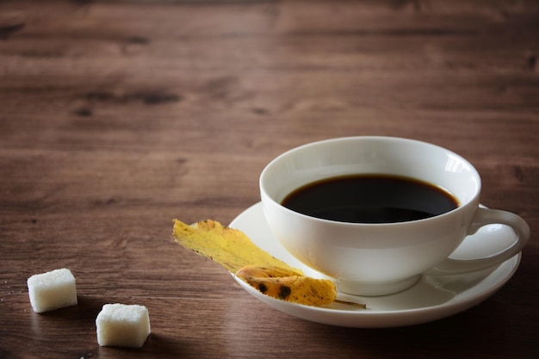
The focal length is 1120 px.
Prompt: The white saucer is how far from the camera? Answer in cm.
Response: ~48.3 cm

Prompt: I want to know how far pixel (127, 243) is from the camera. Answer in cm.
Response: ~57.2 cm

Prompt: Say the depth of the white sugar cube seen at (122, 325). Answer in cm.
Response: ~47.0 cm

Prompt: what is distance of the black coffee to the camera
Answer in cm.
Response: ~52.4 cm

Prompt: Using depth, how far is the black coffee seen at (371, 199) from the white saucer seen at (399, 303)? Answer in cm.
Response: ~6.1 cm

Prompt: Is pixel (15, 188) more in the foreground than pixel (436, 293)? Yes or no?
Response: no

